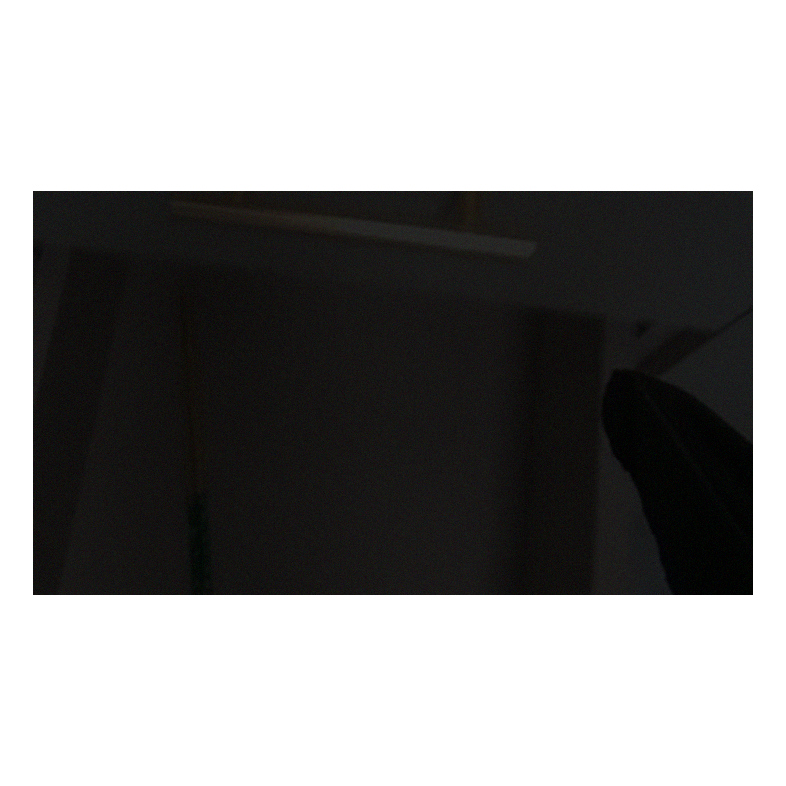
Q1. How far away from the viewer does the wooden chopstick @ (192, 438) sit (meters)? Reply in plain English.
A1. Its depth is about 0.595m.

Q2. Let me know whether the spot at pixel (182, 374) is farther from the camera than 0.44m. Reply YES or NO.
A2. YES

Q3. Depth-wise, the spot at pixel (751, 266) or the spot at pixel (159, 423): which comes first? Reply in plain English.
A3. The nearer one is the spot at pixel (751, 266).

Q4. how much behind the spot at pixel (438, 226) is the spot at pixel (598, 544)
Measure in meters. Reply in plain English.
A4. Close to 0.125m.

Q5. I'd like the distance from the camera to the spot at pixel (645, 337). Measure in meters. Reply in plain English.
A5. 0.475m.

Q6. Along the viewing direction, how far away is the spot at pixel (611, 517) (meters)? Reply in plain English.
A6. 0.473m.

